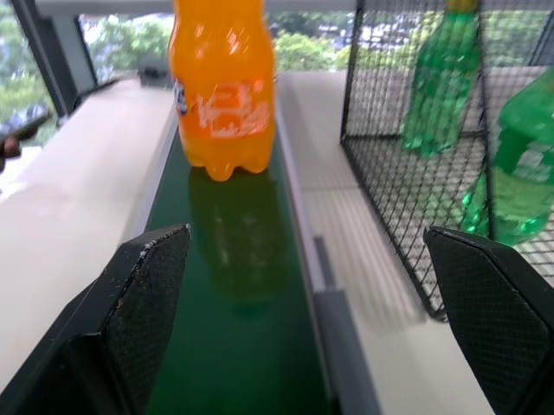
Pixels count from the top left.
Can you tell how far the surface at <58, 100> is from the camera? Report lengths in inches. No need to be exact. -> Estimated at 34 inches.
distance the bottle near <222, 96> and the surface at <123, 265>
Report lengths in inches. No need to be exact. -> Looks like 6 inches.
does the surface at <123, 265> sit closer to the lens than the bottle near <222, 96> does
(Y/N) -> Y.
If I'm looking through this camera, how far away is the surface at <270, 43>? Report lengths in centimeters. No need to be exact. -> Approximately 20 centimeters.
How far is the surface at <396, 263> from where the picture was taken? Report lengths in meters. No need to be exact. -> It's 0.26 meters away.
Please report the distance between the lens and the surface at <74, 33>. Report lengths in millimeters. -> Its depth is about 863 millimeters.
